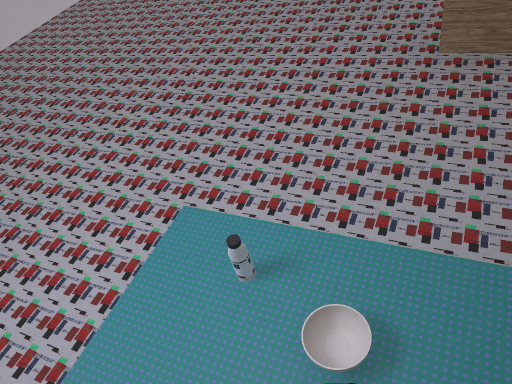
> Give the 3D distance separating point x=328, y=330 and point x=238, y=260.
231 mm.
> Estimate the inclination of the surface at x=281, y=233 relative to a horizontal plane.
0 degrees.
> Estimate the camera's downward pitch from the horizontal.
43 degrees.
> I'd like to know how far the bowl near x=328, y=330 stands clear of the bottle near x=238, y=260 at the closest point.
182 mm.
